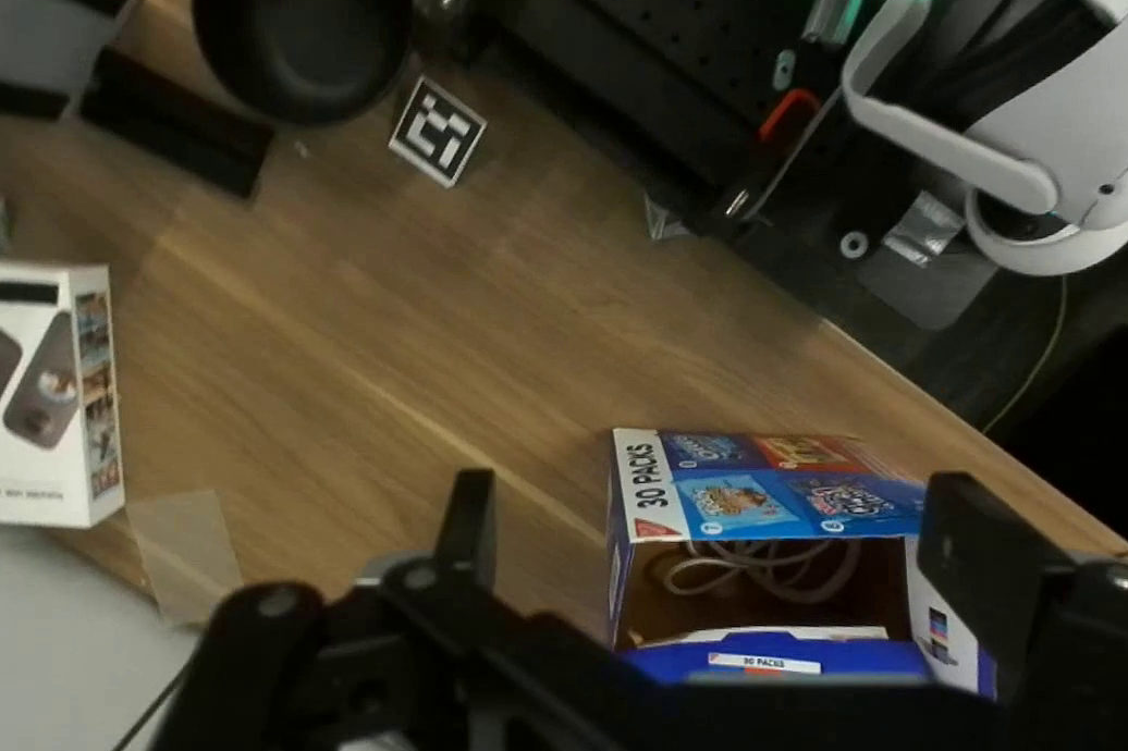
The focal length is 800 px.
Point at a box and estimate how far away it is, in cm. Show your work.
Pixel: (17, 317)
Edge pixels: (8, 262), (27, 524)
Size in the image = sqrt((27 - 8)^2 + (524 - 262)^2) = 263 px
True size: about 23.8 cm
Distance = focal length * true size / size in the image = 800 * 23.8 / 263 = 72.4 cm
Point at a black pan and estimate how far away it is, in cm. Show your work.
Pixel: (303, 50)
Edge pixels: (205, 58), (405, 58)
Size in the image = 405 - 205 = 200 px
True size: about 15.3 cm
Distance = focal length * true size / size in the image = 800 * 15.3 / 200 = 61.2 cm
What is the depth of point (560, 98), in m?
0.610
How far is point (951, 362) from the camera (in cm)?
144.5
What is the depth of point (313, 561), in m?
0.792
